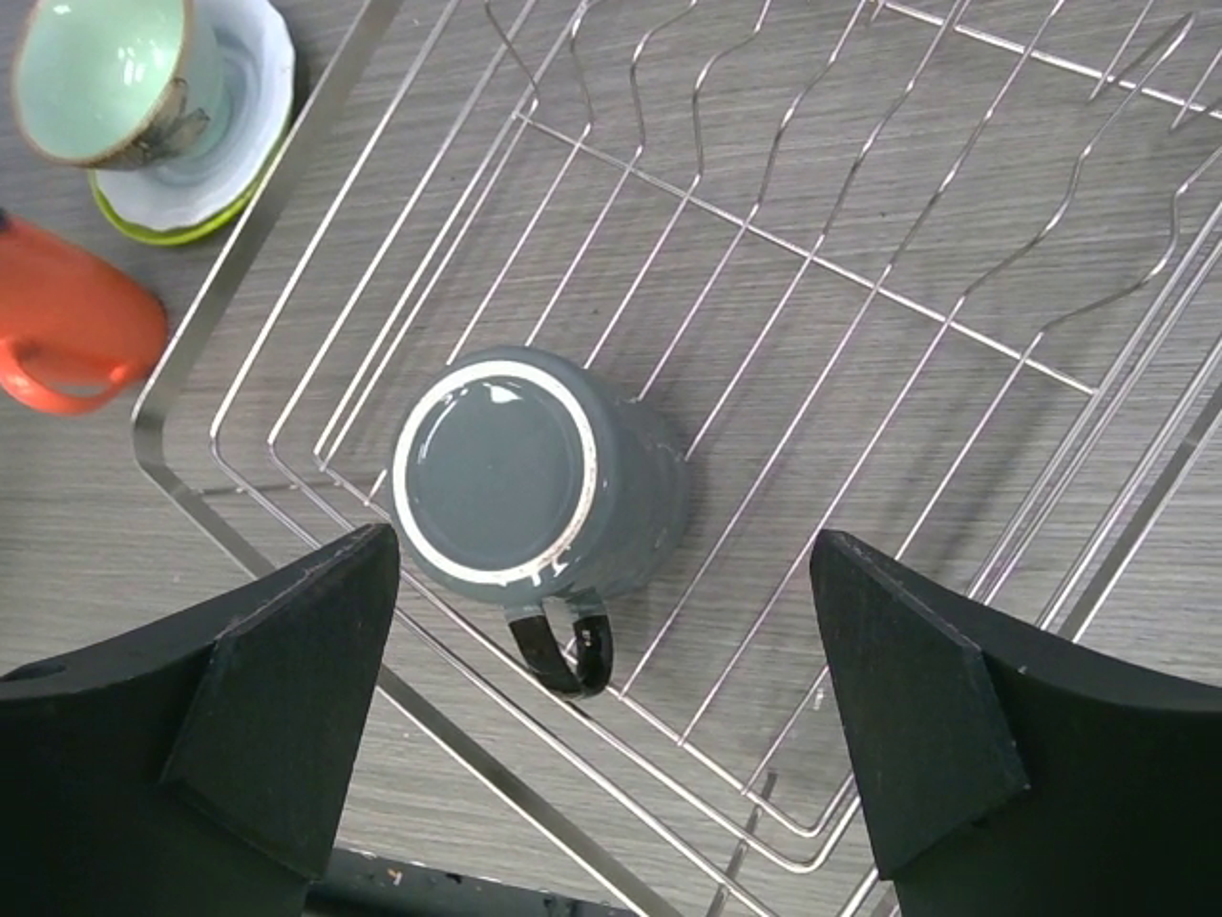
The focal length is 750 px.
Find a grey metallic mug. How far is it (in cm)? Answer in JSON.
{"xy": [541, 482], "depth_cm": 23.1}
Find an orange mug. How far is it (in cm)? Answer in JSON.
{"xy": [83, 325], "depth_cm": 37.9}
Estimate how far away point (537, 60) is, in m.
0.383
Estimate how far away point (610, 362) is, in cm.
34.9
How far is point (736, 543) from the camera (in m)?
0.320
